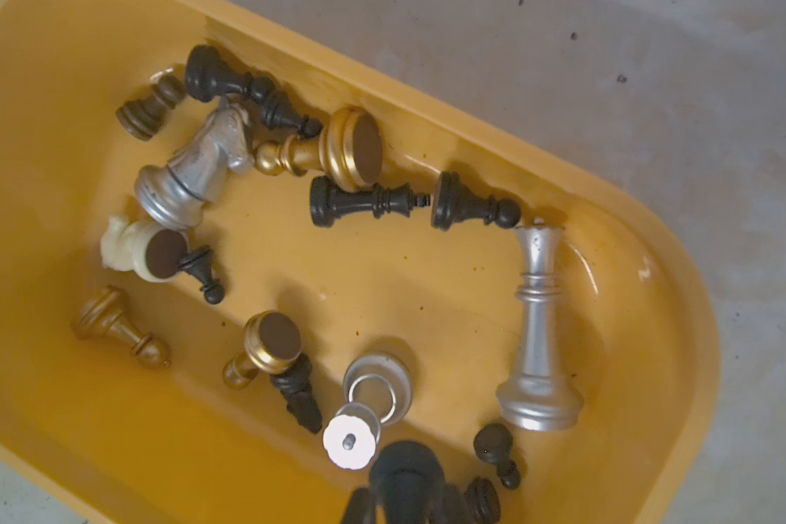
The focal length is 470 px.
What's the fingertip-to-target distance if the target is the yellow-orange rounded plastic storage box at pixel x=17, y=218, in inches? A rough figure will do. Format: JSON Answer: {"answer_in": 7}
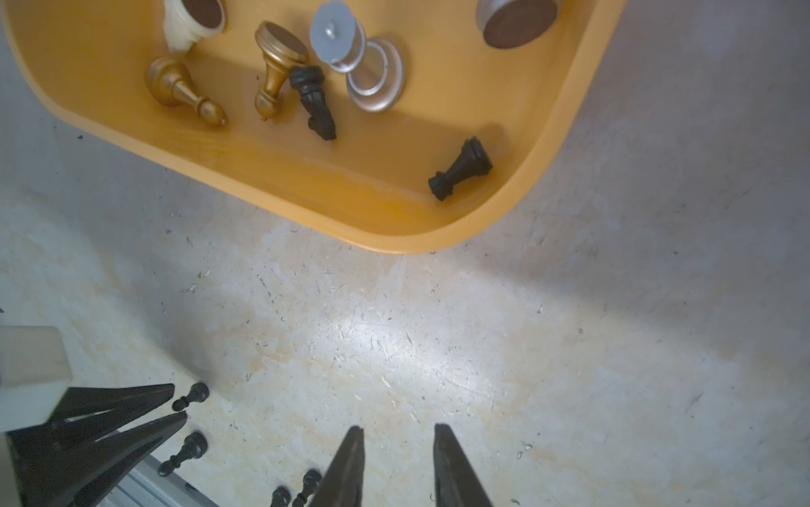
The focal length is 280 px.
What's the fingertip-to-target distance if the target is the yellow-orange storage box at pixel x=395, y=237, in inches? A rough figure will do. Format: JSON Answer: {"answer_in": 2}
